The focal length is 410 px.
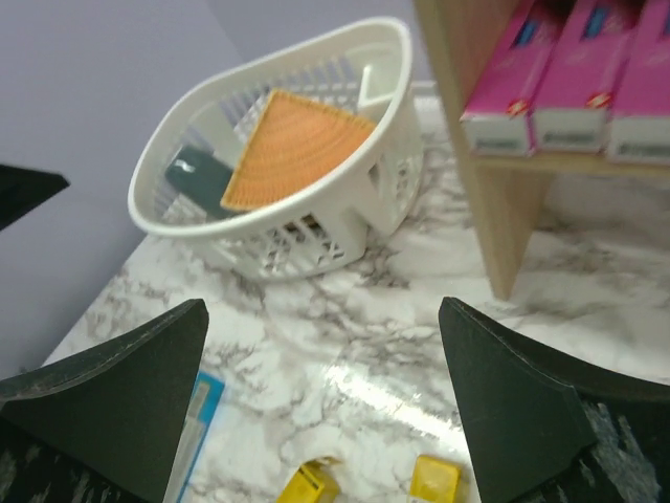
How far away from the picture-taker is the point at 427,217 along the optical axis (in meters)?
0.527

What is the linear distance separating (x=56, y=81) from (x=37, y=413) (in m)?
0.774

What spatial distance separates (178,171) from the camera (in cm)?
58.9

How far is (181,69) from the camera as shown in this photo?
802 millimetres

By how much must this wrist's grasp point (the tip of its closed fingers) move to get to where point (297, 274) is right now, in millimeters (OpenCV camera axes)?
(-47, 7, 395)

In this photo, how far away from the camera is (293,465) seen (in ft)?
1.381

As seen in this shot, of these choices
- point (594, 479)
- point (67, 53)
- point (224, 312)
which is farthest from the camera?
point (67, 53)

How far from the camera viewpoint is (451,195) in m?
0.530

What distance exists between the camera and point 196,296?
63.0 centimetres

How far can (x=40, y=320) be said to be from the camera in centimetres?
70.9

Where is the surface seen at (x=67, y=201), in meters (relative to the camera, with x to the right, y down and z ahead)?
(-0.466, -0.090, 0.700)

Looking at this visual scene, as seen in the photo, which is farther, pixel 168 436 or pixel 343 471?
pixel 343 471

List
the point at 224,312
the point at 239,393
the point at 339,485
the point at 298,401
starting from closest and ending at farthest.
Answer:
the point at 339,485 → the point at 298,401 → the point at 239,393 → the point at 224,312

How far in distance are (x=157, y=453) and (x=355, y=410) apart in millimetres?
343

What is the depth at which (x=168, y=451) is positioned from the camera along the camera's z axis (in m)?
0.115

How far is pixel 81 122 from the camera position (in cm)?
69.1

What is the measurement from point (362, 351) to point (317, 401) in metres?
0.073

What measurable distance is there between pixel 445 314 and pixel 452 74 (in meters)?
0.147

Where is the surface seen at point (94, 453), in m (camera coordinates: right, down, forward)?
(-0.049, 0.040, 0.082)

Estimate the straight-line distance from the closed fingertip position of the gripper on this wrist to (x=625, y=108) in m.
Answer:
0.175

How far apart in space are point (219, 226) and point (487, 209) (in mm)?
262

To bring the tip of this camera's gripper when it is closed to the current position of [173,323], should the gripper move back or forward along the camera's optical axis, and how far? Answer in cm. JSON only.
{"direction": "back", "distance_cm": 3.0}

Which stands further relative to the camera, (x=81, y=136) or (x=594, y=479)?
(x=81, y=136)

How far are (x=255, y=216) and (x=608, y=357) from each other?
13.69 inches

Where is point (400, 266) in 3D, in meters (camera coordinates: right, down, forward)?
(0.076, 0.016, 0.502)

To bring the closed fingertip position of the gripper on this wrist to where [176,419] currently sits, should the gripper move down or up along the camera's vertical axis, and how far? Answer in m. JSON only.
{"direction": "down", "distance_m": 0.029}

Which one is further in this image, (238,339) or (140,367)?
(238,339)
